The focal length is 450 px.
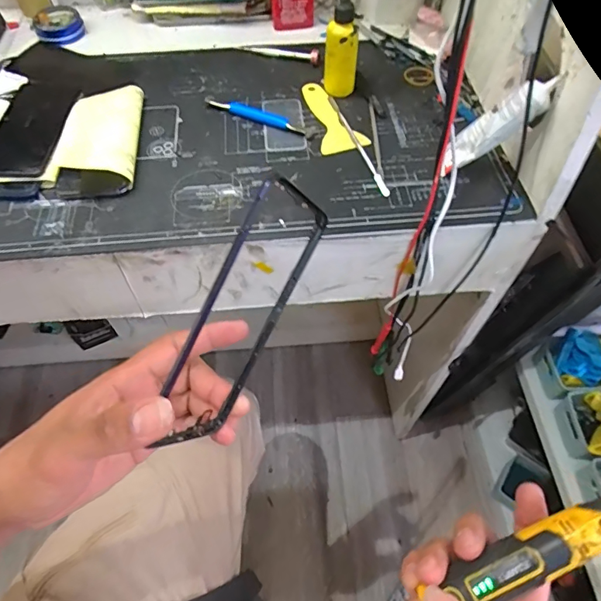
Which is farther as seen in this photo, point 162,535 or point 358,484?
point 358,484

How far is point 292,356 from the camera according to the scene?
1.191 m

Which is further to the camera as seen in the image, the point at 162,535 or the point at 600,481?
the point at 600,481

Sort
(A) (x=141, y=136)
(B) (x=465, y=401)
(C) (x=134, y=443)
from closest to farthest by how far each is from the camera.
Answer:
(C) (x=134, y=443) < (A) (x=141, y=136) < (B) (x=465, y=401)

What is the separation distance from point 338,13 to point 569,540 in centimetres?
50.0

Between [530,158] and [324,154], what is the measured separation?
0.208 metres

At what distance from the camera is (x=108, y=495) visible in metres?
0.496

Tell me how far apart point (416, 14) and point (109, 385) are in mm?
627

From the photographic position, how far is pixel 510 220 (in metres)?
0.440

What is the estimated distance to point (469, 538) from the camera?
26.7 cm

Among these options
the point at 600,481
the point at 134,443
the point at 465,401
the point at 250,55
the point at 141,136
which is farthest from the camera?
the point at 465,401

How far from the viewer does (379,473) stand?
3.449 feet

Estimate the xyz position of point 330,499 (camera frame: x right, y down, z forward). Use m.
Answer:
(0.067, 0.454, 1.033)

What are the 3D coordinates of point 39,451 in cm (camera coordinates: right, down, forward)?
(-13.2, 7.6, 22.9)

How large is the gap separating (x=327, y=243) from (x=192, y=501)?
0.324 meters

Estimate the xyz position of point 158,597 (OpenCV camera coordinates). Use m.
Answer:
(-0.139, 0.290, 0.442)

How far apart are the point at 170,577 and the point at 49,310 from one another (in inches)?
12.05

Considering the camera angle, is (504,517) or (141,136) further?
(504,517)

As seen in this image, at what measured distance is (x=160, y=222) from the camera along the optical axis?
0.441m

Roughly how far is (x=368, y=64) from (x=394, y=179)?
20.5 centimetres

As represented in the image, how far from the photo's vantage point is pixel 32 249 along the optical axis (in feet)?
1.391

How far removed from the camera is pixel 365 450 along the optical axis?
107.5 cm

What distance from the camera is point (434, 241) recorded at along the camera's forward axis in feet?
1.461
